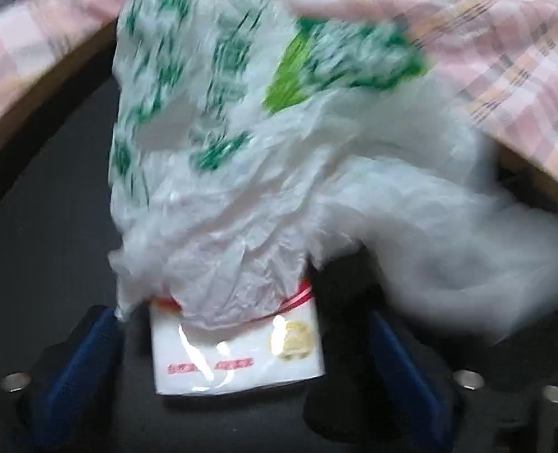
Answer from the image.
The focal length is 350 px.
Which would the camera see as farther away: the point at (90,212) or the point at (207,167)?
1) the point at (90,212) 2) the point at (207,167)
-> 1
Measure the point at (207,167) to the point at (352,355), straight line.
1) 171 mm 2) 350 mm 3) 84 mm 4) 714 mm
-> 3
How far into the scene is the point at (436,192), counting from the camera?
1) 49 mm 2) 88 mm 3) 28 mm 4) 156 mm
-> 2
Can you see whether the point at (352,355) or the point at (403,221) is farther from the camera?
1) the point at (352,355) 2) the point at (403,221)
-> 1
Guess how far the point at (233,185) is from the lens.
1) 38 mm 2) 82 mm
-> 2
Estimate the distance between the camera and the point at (171,179).
1) 340 mm 2) 169 mm 3) 42 mm 4) 84 mm
-> 4
